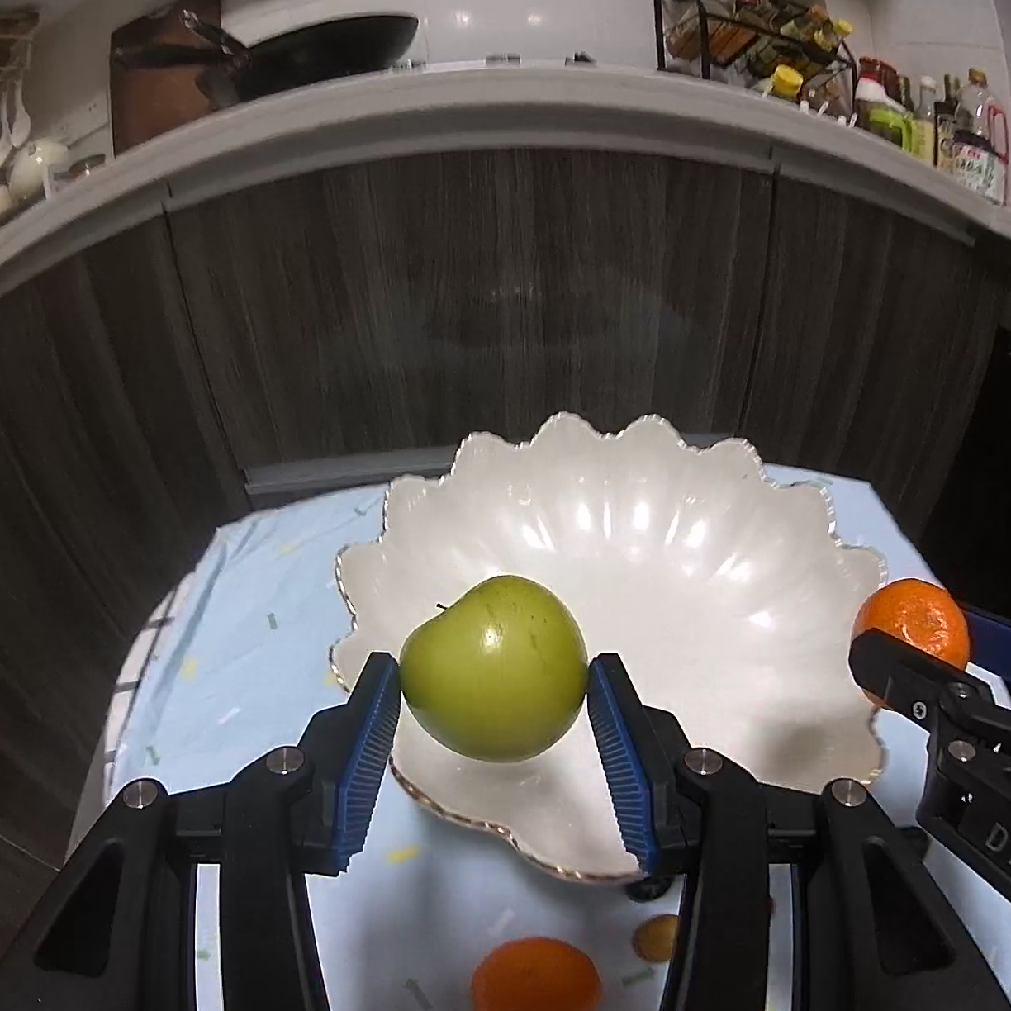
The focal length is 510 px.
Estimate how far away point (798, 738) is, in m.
0.201
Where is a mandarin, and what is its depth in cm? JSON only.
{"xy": [913, 628], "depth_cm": 11.2}
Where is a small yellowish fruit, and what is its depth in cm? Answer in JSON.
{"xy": [657, 938], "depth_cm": 14.5}
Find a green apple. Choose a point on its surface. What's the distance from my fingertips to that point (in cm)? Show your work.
Where the fingertips would meet: at (492, 668), depth ~ 13.1 cm
Green apple: at (496, 666), depth ~ 10.4 cm
Ahead = object depth - fingertip depth = 10.4 - 13.1 = -2.7 cm
Right of the fingertips ~ 0.1 cm
Down from the fingertips ~ -0.8 cm
Distance = sqrt(ahead**2 + right**2 + down**2) = sqrt((-2.7)**2 + 0.1**2 + (-0.8)**2) = 2.8 cm
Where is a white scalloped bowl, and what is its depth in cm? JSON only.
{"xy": [665, 554], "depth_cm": 32.0}
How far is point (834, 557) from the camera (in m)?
0.244
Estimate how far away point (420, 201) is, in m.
0.371
